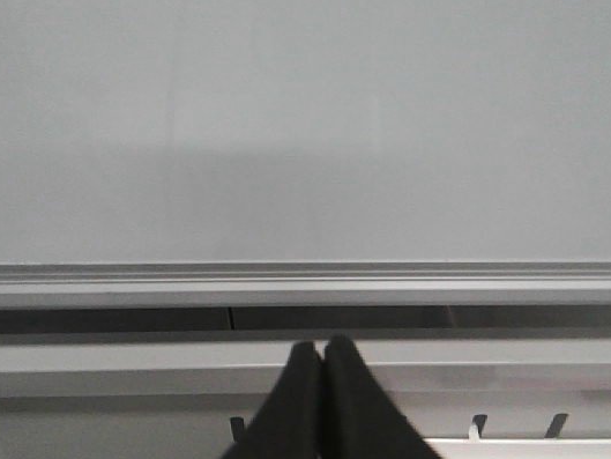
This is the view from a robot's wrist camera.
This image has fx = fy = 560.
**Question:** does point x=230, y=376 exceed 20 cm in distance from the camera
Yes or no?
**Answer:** yes

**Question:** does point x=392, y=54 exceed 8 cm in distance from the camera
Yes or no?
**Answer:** yes

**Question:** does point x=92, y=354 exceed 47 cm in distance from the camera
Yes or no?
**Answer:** no

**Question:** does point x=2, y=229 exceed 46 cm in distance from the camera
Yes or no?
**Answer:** no

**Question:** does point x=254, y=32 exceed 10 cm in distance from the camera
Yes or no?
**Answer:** yes

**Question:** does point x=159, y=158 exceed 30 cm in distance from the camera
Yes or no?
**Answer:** no

